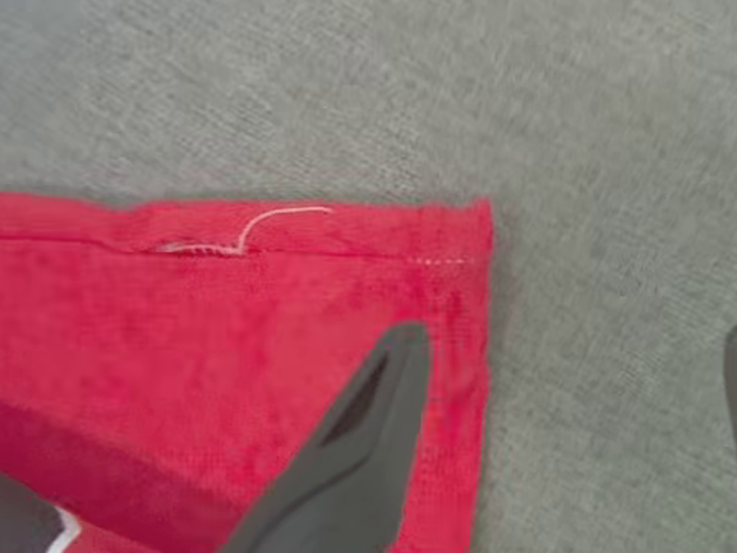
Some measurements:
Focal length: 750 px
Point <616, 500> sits 17 cm from the camera.
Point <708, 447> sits 17 cm from the camera.
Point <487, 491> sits 18 cm from the camera.
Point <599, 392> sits 18 cm from the camera.
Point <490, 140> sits 19 cm from the camera.
